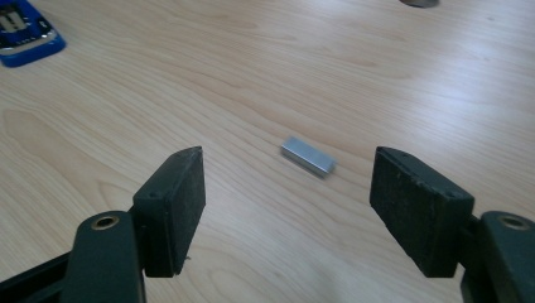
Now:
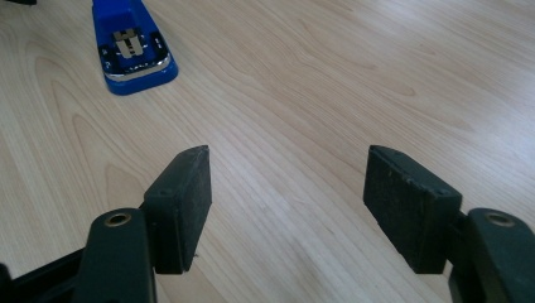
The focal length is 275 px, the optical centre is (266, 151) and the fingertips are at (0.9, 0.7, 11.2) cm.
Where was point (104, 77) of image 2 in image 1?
out of view
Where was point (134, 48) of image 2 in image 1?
[16, 24]
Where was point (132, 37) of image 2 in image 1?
[10, 12]
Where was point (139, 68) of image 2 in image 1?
[26, 42]
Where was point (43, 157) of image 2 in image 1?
out of view
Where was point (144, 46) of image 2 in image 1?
[27, 23]
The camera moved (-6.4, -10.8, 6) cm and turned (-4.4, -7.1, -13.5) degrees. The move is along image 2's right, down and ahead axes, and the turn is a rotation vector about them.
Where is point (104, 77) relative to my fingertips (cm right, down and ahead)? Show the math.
Match in image 1: out of view, so can't triangulate
Estimated depth ≈ 22.2 cm
Right of the camera ≈ -13.3 cm
Down from the camera ≈ -6.0 cm
Offset = (right, down, depth) - fingertips = (-13.3, -6.0, 22.2) - (0.9, 0.7, 11.2) = (-14.2, -6.7, 11.0) cm
Is that point where the fingertips would close? no
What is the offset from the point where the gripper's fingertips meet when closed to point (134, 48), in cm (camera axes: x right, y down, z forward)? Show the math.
Match in image 1: (16, 24)
Lens distortion: small
Without the rotation = (16, 24) rotated by (4.4, 7.1, 13.5) degrees = (98, -39)
Shift in y = -39 - 48 = -87 px
Pixels from centre = -39 - 151 = -190 px
Depth = (focal length · move down - pixels from centre · move ahead) / shift = (275 · (-10.8) - (-190) · 6) / (-87) = (-2970 - (-1140)) / (-87) = -1830 / (-87) = 21.0 cm
Right of the camera = (x - centre x) · depth / focal length = (134 - 266) · 21.0 / 275 = -10.1 cm
Down from the camera = (y - centre y) · depth / focal length = (48 - 151) · 21.0 / 275 = -7.9 cm
Offset = (right, down, depth) - fingertips = (-10.1, -7.9, 21.0) - (0.9, 0.7, 11.2) = (-11.0, -8.6, 9.8) cm
Is that point where the fingertips would close? no
